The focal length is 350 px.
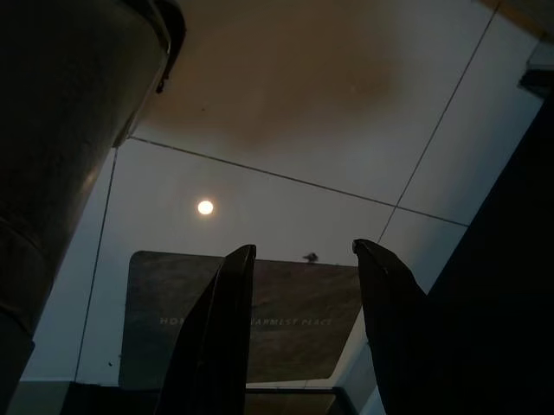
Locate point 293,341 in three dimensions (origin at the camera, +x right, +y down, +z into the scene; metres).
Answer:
(0.041, 0.344, 0.849)

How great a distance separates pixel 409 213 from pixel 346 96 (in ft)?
1.042

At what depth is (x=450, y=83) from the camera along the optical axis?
0.677 m

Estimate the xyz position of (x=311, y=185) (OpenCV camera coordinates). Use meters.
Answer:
(0.069, -0.029, 0.687)

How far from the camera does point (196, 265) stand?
69.4cm

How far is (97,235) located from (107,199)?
0.074 m

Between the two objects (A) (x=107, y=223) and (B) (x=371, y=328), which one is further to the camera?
(A) (x=107, y=223)

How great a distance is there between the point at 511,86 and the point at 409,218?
0.342m

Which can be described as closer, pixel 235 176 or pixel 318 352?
pixel 235 176

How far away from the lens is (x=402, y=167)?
72.9 centimetres

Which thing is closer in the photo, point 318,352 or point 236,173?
point 236,173

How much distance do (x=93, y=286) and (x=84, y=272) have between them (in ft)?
0.114

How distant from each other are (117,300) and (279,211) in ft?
1.185

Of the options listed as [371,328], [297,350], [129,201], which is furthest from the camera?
[297,350]

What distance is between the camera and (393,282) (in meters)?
0.085

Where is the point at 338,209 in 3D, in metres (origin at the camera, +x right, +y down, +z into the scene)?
(0.129, 0.020, 0.728)

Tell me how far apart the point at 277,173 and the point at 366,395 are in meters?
0.649

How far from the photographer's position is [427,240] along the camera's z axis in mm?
836

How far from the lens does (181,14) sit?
0.512 meters

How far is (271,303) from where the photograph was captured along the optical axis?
78.6cm

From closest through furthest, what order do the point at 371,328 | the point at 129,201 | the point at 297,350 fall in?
the point at 371,328, the point at 129,201, the point at 297,350

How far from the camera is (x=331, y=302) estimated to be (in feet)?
2.723

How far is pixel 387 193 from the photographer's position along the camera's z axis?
74.5 centimetres
